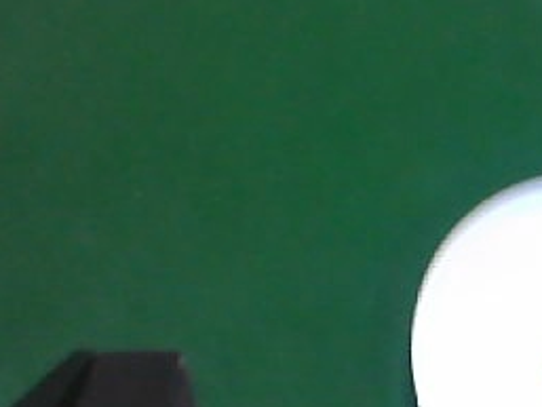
est. distance the conveyor located at (43, 55) to point (163, 285) (centimeters) = 13
est. distance point (136, 108) to point (228, 79) (centimeters) = 5
est. distance point (292, 249) to point (502, 121) (centimeters) = 13
est. distance point (287, 57) to point (66, 121) (centimeters) = 11
camera-to-point (228, 79) distance (centimeters) = 49
the conveyor located at (43, 55) camera depth (centimeters) = 48
point (66, 121) depth from viewpoint (centimeters) = 46
